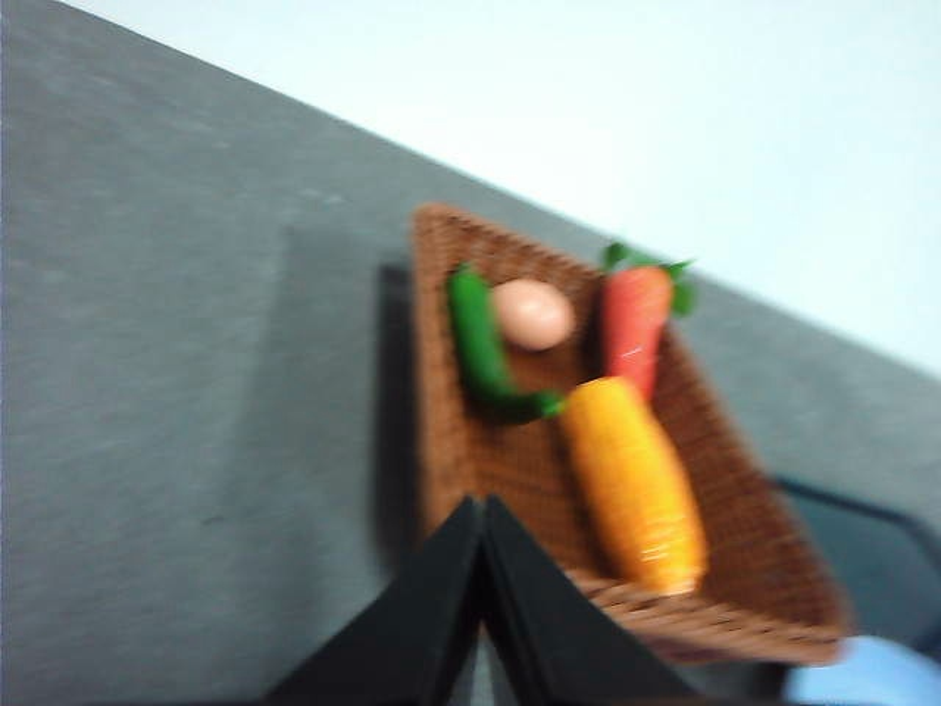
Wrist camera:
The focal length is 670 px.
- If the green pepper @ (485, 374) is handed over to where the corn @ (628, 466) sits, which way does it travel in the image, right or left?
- right
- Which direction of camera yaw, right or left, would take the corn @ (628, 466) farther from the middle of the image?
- left
